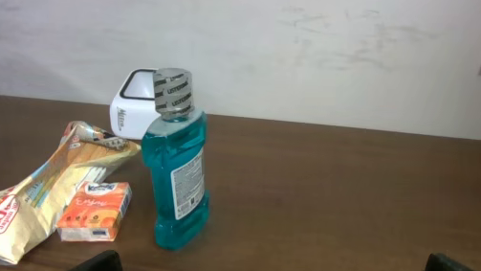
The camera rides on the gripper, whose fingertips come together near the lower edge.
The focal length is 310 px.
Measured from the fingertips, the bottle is 19.3 centimetres away.
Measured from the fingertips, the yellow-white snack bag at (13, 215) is 30.9 centimetres away.
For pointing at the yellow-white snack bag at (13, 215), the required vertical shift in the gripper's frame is down.
